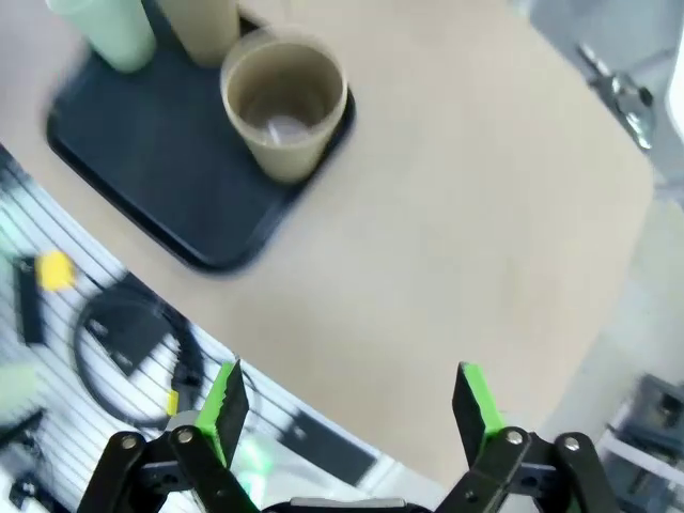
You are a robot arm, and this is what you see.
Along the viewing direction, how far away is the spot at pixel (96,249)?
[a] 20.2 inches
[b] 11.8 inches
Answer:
a
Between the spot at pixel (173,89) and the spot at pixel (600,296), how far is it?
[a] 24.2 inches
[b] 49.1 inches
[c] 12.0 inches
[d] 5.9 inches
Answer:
a
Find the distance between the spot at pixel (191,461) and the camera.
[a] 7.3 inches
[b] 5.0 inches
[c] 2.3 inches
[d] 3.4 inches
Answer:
d
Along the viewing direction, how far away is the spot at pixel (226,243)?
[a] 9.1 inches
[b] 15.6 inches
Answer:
b
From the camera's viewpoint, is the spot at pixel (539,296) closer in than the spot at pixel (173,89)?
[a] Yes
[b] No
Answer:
b
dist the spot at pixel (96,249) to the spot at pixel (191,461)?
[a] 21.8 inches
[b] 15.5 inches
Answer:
a
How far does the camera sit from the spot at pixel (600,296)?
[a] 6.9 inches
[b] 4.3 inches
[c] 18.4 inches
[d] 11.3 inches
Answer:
c
